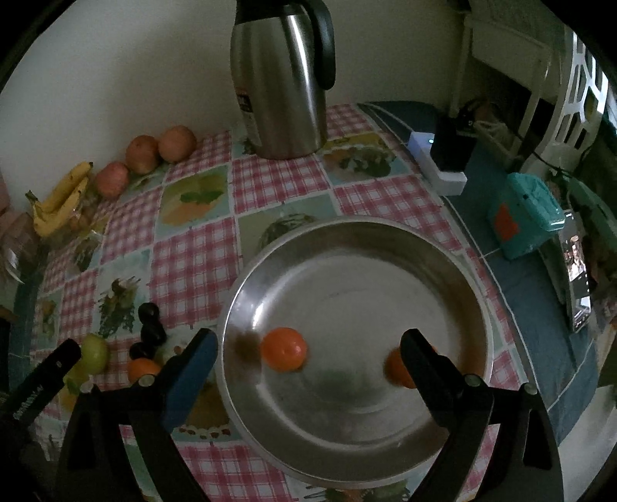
the spot at column 376, row 367 depth	185 mm
estimated depth of the spot at column 264, row 336	186 mm
depth of the spot at column 225, row 80	317 mm
extra camera distance the spot at column 427, row 287 compared to the spot at column 467, row 331	36 mm
distance from camera to the spot at column 197, row 287	236 mm
the spot at column 191, row 162 depth (from camera)	353 mm
